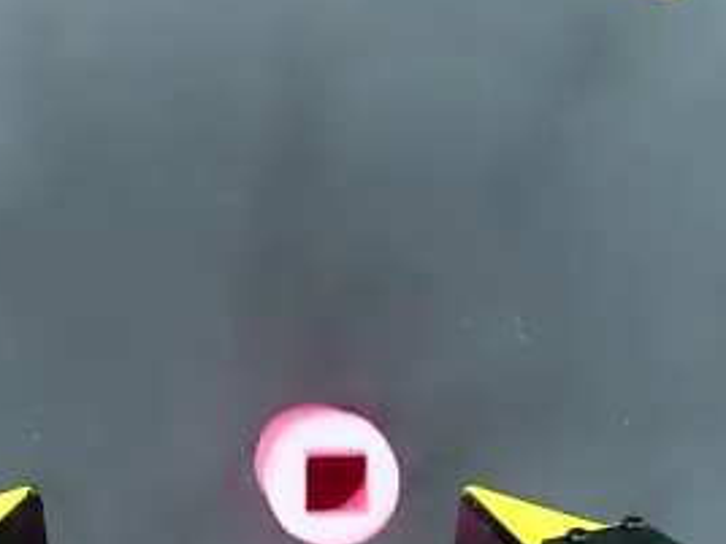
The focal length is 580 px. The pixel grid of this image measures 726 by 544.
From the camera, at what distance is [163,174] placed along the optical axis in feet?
0.660

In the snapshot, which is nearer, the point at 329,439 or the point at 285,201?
the point at 329,439

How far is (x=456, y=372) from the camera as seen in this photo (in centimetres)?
20.3

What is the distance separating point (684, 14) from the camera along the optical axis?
10.92 inches

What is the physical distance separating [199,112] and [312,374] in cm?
10.9

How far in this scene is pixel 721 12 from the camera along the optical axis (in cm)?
28.8

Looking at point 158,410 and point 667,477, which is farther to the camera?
point 667,477

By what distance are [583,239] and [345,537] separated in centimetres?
15.5

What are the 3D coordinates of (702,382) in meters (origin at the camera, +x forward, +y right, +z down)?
(0.222, 0.155, 0.047)

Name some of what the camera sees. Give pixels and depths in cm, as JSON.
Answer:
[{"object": "pink cylinder", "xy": [323, 472], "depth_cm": 13.8}]

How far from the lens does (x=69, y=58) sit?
206mm

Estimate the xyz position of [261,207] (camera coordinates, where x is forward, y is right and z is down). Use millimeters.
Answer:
(205, -36, -24)

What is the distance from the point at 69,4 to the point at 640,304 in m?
0.281

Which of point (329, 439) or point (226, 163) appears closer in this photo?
point (329, 439)

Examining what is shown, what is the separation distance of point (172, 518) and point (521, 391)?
0.133m

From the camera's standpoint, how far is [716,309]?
0.232 metres

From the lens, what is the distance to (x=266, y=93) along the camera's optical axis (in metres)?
0.216

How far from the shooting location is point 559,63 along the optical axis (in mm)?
246
